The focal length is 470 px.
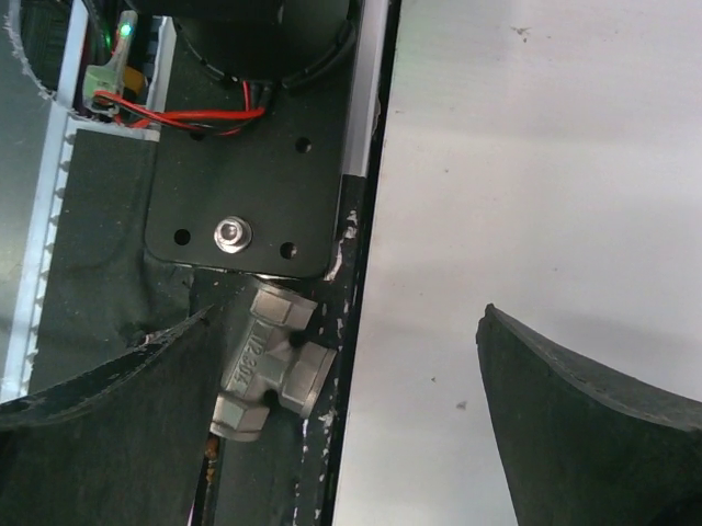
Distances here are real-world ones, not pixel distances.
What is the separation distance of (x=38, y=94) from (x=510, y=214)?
7.59 inches

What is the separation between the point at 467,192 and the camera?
18.6 cm

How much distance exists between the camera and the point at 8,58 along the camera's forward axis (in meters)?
0.188

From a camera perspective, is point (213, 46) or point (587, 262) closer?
point (213, 46)

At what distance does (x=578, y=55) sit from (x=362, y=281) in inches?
4.98

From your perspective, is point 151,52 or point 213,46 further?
point 151,52

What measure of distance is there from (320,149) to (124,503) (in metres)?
0.131

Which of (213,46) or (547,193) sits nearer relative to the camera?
(213,46)

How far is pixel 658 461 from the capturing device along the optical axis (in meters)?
0.060

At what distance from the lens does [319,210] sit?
0.177 m

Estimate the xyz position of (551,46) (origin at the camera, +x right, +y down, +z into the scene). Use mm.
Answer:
(81, -88, 189)

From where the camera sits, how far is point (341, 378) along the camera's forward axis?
18.3 cm

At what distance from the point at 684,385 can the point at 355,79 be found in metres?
0.176

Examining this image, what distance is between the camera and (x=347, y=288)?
183mm

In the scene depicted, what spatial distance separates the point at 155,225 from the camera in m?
0.178

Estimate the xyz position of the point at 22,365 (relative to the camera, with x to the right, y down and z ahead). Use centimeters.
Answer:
(-12.6, 3.9, 18.1)

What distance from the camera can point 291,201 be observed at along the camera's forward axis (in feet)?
0.582
